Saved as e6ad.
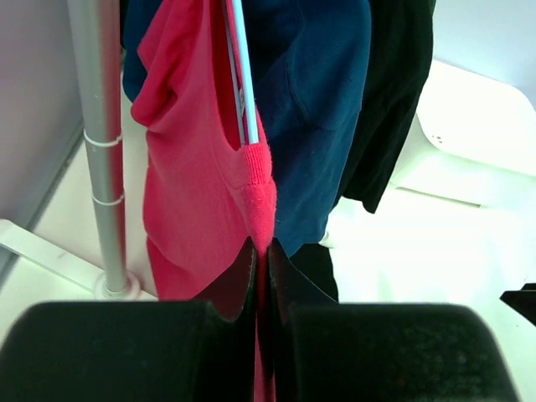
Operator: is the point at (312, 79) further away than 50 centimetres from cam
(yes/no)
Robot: no
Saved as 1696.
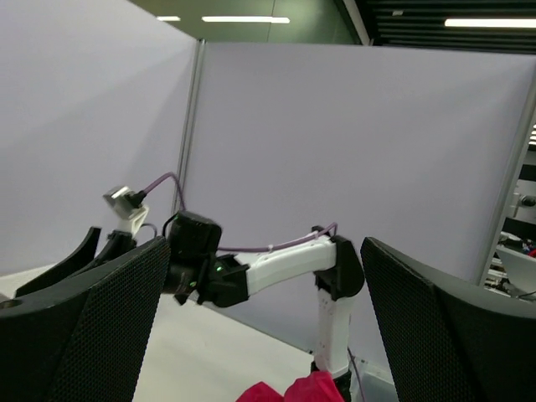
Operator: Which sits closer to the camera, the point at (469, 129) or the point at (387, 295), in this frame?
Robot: the point at (387, 295)
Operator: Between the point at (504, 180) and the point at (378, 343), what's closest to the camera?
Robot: the point at (504, 180)
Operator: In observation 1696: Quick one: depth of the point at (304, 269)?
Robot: 57.1 centimetres
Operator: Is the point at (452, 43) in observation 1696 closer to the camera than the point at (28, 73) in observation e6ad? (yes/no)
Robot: no
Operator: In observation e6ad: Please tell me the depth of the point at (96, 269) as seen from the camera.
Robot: 44.4 centimetres
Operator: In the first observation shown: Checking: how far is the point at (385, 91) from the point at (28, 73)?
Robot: 43.8 centimetres
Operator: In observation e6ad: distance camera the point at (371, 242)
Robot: 62.4 centimetres
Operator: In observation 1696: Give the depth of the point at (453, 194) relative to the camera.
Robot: 88.8 centimetres
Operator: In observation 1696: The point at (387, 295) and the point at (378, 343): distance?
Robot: 100.4 centimetres
